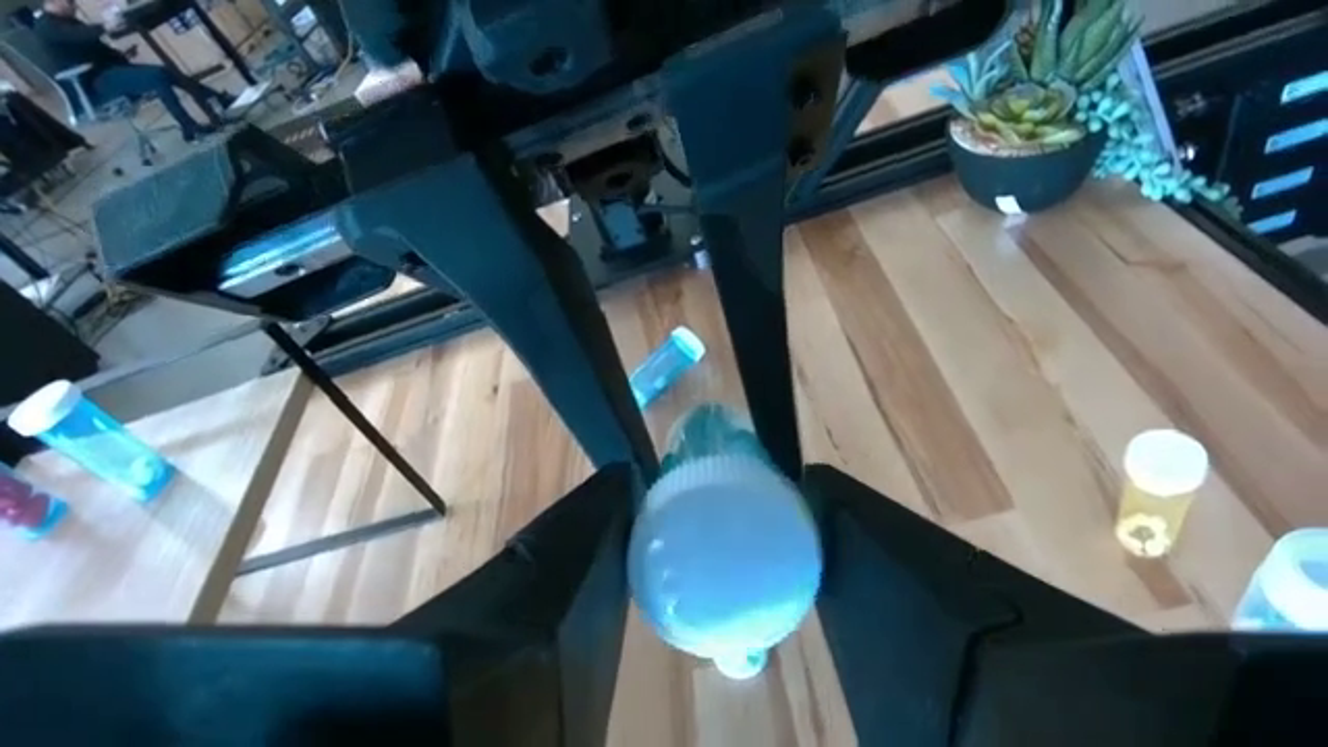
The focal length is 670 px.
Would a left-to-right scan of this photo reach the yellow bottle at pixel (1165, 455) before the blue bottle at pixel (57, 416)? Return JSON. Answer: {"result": "no"}
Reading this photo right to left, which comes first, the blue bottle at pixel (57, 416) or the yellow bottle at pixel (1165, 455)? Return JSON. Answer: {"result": "the yellow bottle"}
